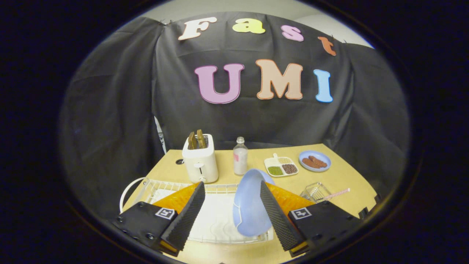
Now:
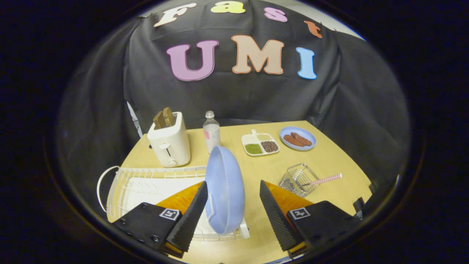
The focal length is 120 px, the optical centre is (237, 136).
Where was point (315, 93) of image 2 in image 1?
[332, 116]
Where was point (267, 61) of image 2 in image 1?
[288, 86]
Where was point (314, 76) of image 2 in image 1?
[331, 99]
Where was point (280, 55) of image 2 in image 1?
[300, 80]
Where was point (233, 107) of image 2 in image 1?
[256, 130]
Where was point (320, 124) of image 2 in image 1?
[335, 146]
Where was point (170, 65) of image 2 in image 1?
[198, 86]
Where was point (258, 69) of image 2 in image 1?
[280, 95]
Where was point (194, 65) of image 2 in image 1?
[221, 87]
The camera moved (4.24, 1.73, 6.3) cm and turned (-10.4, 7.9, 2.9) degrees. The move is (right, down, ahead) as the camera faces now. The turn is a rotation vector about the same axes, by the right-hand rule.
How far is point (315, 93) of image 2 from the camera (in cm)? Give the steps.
In image 1: (332, 116)
Lens distortion: too large to triangulate
Depth by eye ≈ 73.8 cm
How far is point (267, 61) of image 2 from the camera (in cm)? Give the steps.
In image 1: (288, 86)
Lens distortion: too large to triangulate
Depth by eye ≈ 61.5 cm
